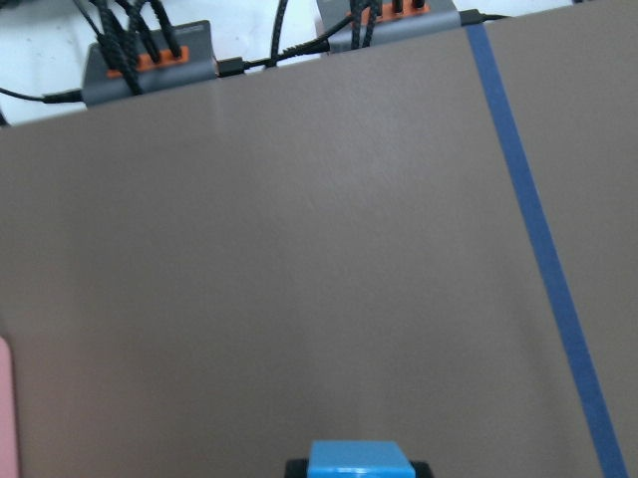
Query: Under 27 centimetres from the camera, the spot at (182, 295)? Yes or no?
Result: yes
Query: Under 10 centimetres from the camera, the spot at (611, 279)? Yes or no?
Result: no
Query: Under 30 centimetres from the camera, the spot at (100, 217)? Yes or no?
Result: yes
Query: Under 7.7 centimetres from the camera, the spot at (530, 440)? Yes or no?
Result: no
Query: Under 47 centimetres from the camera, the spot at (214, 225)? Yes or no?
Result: yes
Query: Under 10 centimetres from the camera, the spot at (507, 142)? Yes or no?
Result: no
